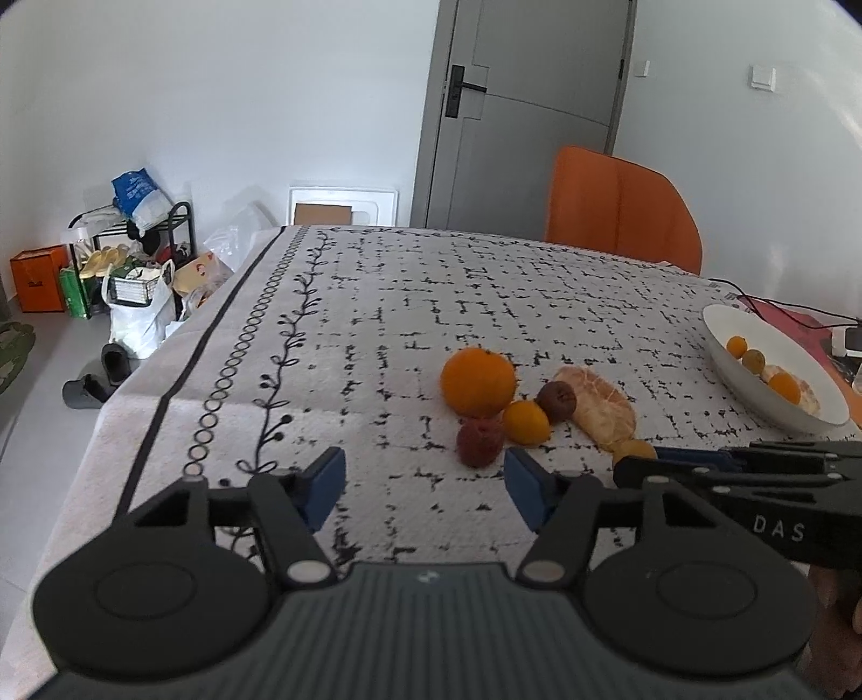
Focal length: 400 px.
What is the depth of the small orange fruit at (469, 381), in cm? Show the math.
Physical span ~ 4.3 cm
Endpoints: (441, 371), (513, 397)
Apparent span = sqrt((513 - 441)**2 + (397 - 371)**2) = 77 px
Depth = focal length * physical span / apparent span = 400 * 4.3 / 77 = 22.3 cm
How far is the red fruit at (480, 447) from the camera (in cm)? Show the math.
Physical span ~ 2.5 cm
Endpoints: (480, 419), (480, 468)
Apparent span = 468 - 419 = 49 px
Depth = focal length * physical span / apparent span = 400 * 2.5 / 49 = 20.4 cm
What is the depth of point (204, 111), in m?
1.270
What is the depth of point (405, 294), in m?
0.348
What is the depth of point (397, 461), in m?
0.196
